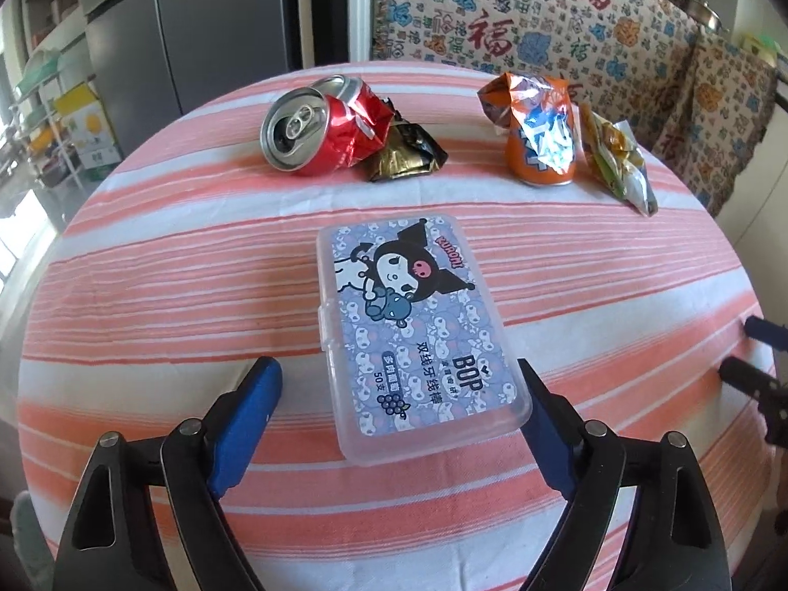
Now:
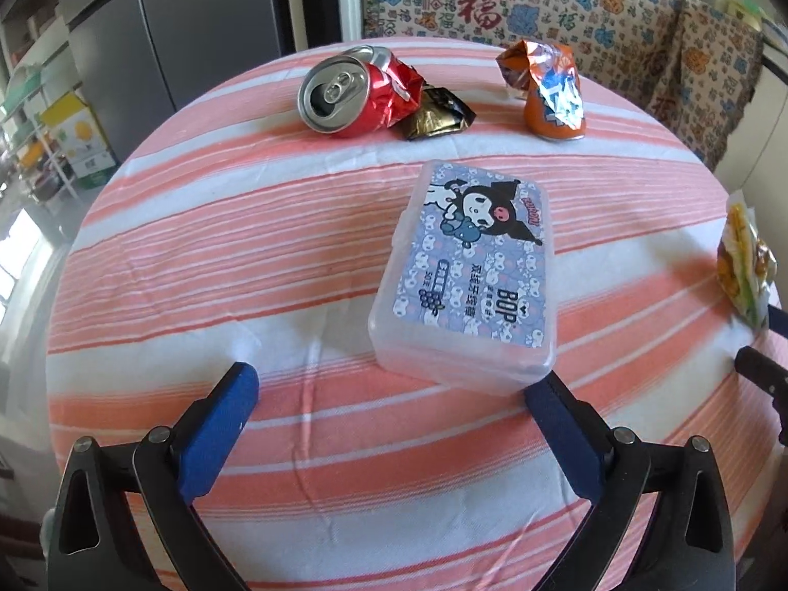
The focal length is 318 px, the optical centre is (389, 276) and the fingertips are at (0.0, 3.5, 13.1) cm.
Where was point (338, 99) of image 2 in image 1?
[298, 134]
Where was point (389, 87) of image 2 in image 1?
[352, 123]
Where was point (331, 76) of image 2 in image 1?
[295, 109]
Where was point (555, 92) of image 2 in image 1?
[541, 132]
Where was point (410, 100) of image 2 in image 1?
[374, 138]
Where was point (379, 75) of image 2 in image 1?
[341, 111]
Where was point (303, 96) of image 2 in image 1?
[267, 129]
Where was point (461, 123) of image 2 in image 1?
[430, 164]
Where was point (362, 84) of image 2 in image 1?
[322, 120]
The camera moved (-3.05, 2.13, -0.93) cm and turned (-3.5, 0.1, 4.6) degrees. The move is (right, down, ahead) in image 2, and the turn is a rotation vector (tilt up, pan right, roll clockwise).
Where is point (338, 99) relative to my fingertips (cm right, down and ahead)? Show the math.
In image 1: (298, 134)
Lens distortion: too large to triangulate
Estimated depth ≈ 18.0 cm
Right of the camera ≈ -3.3 cm
Down from the camera ≈ -11.5 cm
From the fingertips = (right, down, depth) − fingertips = (-3.3, -11.5, 18.0) − (0.0, 3.5, 13.1) = (-3.3, -15.0, 4.9) cm
Is that point where the fingertips would close? no
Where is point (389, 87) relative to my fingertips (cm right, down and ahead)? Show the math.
In image 1: (352, 123)
Lens distortion: too large to triangulate
Estimated depth ≈ 17.7 cm
Right of the camera ≈ 0.0 cm
Down from the camera ≈ -12.1 cm
From the fingertips = (right, down, depth) − fingertips = (0.0, -12.1, 17.7) − (0.0, 3.5, 13.1) = (0.0, -15.6, 4.6) cm
Is that point where the fingertips would close? no
